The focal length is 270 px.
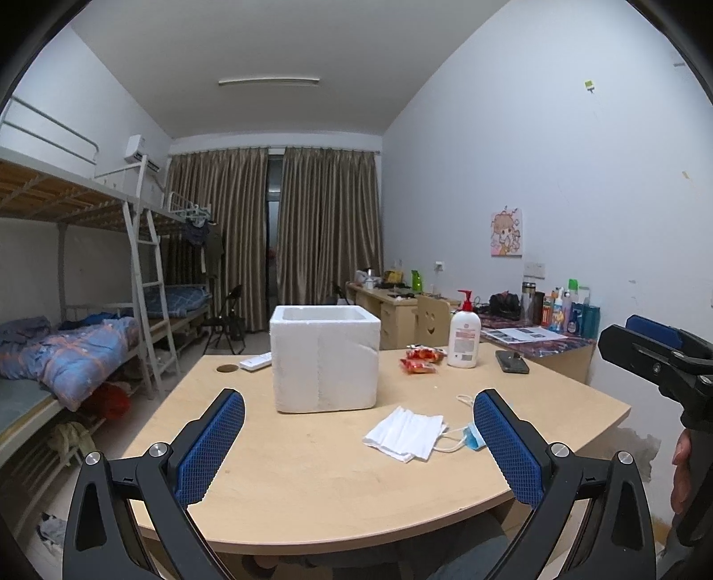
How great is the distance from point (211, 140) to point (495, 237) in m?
4.109

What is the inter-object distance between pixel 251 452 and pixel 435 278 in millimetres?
2380

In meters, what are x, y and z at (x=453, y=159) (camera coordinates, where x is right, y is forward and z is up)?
(0.816, 2.011, 1.296)

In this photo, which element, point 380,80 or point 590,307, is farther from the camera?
point 380,80

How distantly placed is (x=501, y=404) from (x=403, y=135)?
3.736 metres

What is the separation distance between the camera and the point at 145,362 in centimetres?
155.1

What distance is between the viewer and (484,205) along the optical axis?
171.6 cm

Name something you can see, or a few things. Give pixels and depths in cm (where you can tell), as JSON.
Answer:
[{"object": "blue face mask", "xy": [473, 437]}, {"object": "wooden table", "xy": [312, 482], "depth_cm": 27.8}, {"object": "lotion pump bottle", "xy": [464, 333], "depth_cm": 64.7}, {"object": "white remote", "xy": [255, 360], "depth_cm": 63.5}, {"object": "black phone", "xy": [513, 362], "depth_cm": 65.7}, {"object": "white foam box", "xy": [325, 357], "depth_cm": 43.0}]

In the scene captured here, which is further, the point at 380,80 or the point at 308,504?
the point at 380,80

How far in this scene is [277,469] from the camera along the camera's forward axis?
29.4 centimetres

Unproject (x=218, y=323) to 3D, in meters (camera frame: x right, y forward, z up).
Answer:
(-1.594, 2.841, -0.154)

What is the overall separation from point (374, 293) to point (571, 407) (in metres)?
2.219

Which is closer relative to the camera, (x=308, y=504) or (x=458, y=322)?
(x=308, y=504)

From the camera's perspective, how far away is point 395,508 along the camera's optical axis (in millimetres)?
238

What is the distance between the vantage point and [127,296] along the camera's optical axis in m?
2.415

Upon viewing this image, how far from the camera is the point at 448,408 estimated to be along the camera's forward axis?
464 mm

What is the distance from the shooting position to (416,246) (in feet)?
9.349

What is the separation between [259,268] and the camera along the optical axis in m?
3.644
